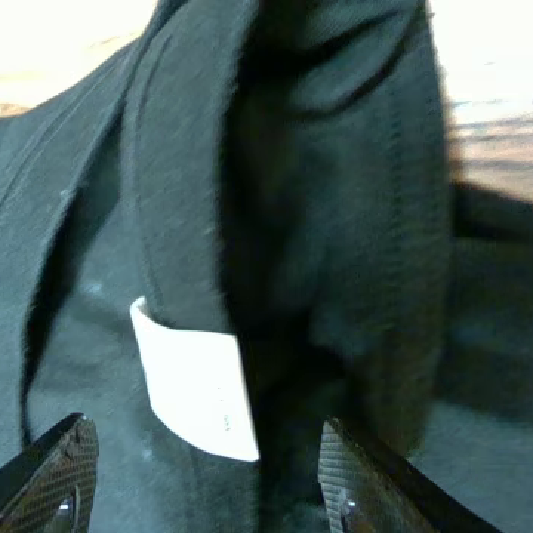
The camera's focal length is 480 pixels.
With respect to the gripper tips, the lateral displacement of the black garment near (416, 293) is 51 mm to the right.
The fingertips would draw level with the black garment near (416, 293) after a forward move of 32 mm.
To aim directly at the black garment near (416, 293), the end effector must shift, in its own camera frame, up.
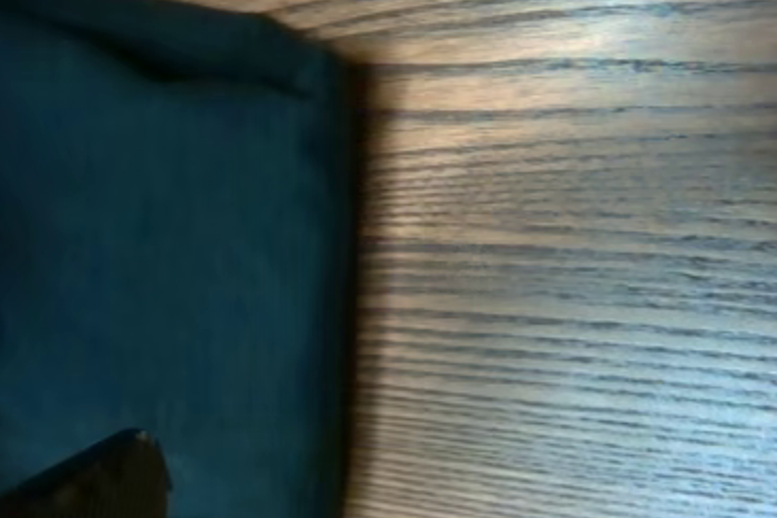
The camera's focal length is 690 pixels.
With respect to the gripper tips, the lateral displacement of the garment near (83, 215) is 104 mm to the left.
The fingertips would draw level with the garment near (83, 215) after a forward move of 87 mm.
